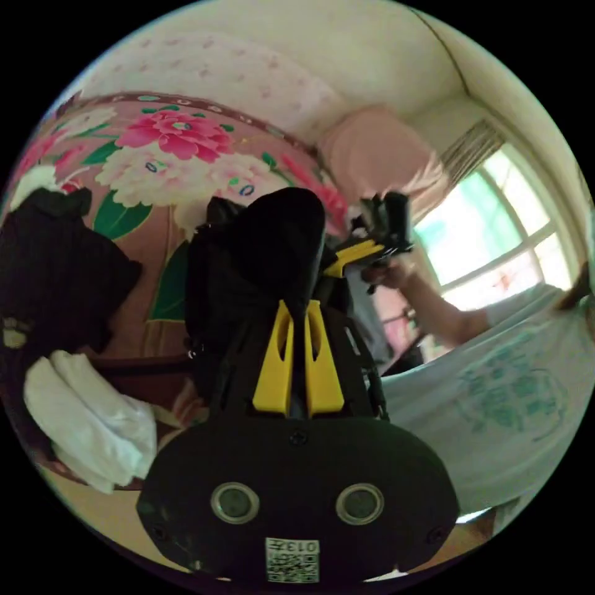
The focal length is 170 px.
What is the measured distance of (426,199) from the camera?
4.166 ft

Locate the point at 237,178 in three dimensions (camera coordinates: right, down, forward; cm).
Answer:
(-23.5, -47.1, 54.2)

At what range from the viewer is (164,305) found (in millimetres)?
268

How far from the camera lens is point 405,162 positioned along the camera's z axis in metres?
0.882

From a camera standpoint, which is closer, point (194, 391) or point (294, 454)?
point (294, 454)

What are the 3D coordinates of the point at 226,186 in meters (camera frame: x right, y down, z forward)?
(-0.248, -0.392, 0.488)

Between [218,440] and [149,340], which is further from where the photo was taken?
[149,340]

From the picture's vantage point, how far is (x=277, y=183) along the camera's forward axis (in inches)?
27.55

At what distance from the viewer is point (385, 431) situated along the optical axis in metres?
0.045

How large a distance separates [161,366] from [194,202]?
1.382ft

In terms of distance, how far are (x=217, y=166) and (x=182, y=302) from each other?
0.555 metres

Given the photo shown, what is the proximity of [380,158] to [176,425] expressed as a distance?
69.31 inches

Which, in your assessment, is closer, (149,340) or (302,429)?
(302,429)

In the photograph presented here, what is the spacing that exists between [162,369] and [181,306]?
4.81 inches

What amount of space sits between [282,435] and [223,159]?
84.7 centimetres

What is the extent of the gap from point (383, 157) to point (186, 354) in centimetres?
164.8

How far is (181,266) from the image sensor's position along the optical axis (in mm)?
316

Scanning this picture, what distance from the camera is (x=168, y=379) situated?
229 millimetres

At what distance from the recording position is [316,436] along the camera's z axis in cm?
4.6

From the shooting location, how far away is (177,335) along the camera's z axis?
0.267 metres

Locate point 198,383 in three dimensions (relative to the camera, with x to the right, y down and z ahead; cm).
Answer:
(-17.1, 13.6, 24.9)
